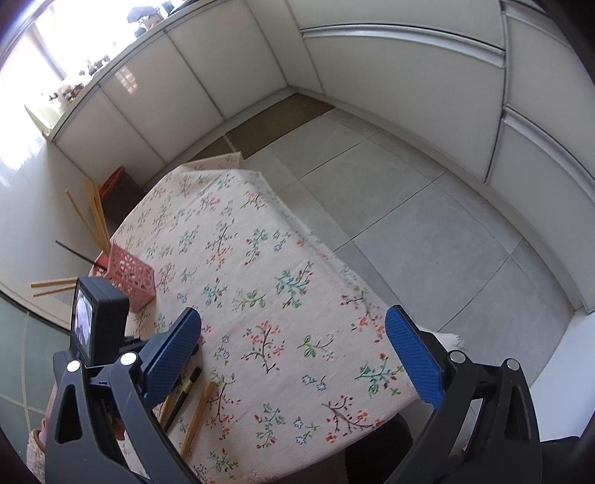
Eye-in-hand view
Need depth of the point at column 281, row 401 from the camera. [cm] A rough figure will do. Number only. 19
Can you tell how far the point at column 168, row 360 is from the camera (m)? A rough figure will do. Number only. 0.07
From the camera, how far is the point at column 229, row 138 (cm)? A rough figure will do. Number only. 110
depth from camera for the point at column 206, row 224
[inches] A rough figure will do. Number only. 14
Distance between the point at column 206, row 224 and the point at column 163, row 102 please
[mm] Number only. 954
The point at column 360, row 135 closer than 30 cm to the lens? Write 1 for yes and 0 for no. 0
